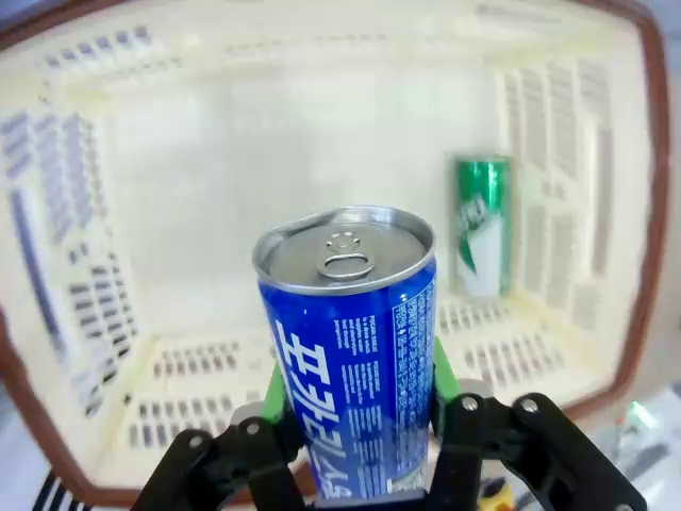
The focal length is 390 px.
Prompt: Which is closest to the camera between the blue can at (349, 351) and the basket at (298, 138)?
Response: the blue can

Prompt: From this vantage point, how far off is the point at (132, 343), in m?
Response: about 0.302 meters

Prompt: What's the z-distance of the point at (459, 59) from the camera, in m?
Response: about 0.315 meters

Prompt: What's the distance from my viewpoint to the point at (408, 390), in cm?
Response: about 10.1 centimeters

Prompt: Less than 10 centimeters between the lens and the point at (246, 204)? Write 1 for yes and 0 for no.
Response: 0

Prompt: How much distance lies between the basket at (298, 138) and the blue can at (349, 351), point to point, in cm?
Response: about 26.8 centimeters

